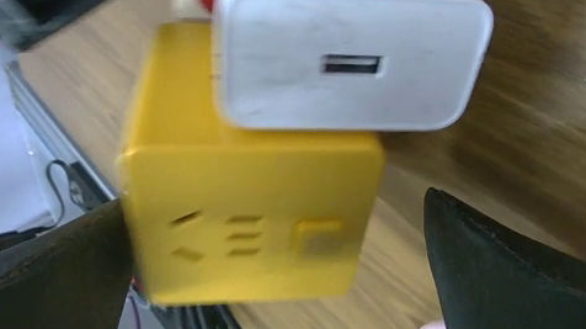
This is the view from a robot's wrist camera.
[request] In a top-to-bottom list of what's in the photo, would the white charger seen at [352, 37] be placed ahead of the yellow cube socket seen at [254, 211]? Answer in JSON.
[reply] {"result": "yes"}
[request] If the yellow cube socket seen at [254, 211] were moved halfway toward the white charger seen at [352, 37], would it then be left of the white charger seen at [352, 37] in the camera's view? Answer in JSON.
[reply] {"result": "yes"}
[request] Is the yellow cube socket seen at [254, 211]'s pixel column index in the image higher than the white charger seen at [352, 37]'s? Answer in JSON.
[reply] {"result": "no"}
